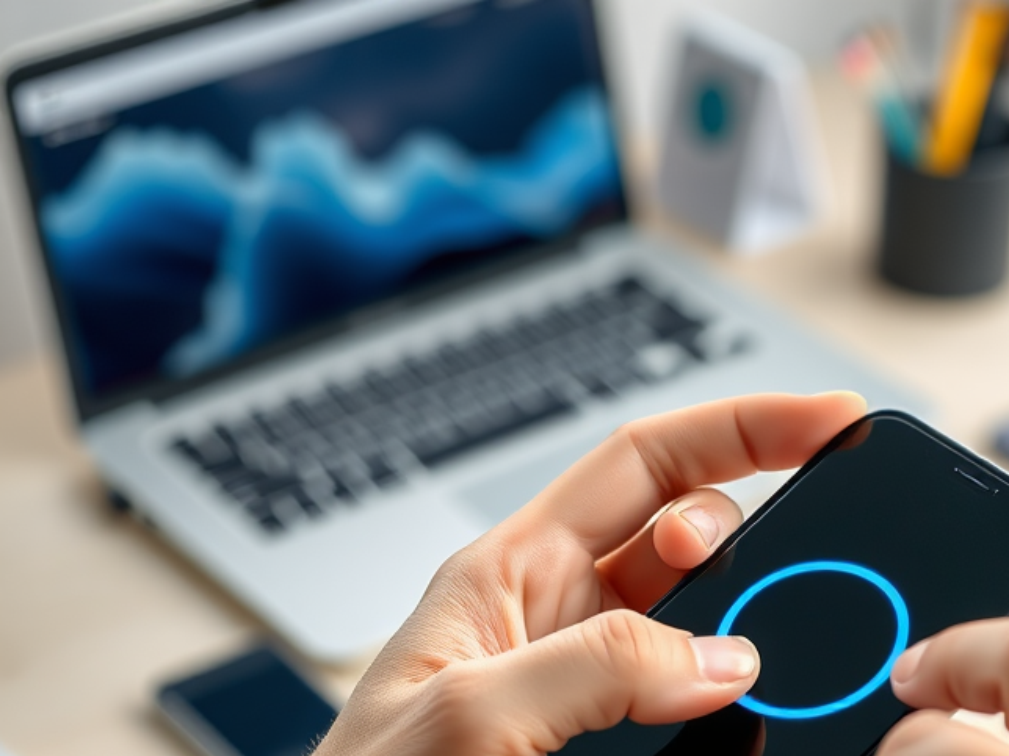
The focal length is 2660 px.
Measured point to point, the pen holder at (951,218) and pixel (804,515) are 15.0 in apart.
The range from the camera to the laptop keyboard at (447,404) is 43.2 in.
In this image, the depth of the pen holder at (951,218) is roughly 46.9 in.
Of pixel (235,420) and pixel (848,518), the lower depth value goes to pixel (848,518).
In the depth comparison of pixel (804,515) and pixel (204,675), the closer one is pixel (804,515).
Measured in 3D, the distance from the laptop keyboard at (447,404) to pixel (204,675) is 6.7 in.
The 3D distance between pixel (235,420) and pixel (848,518) comes to 13.8 in.
